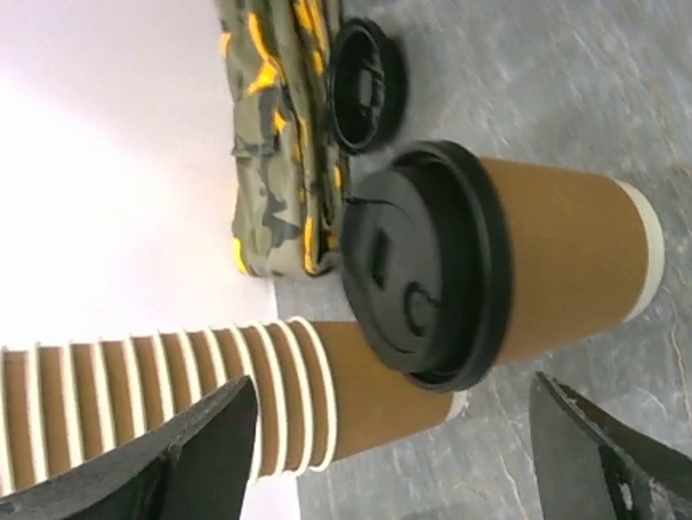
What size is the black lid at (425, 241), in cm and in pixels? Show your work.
Real span ≈ 8.4 cm
Endpoints: (425, 143), (425, 388)
Span in pixels = 388 − 143 = 245 px
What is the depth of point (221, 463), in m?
0.114
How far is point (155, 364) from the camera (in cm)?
29.5
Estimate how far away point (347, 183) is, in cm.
49.7
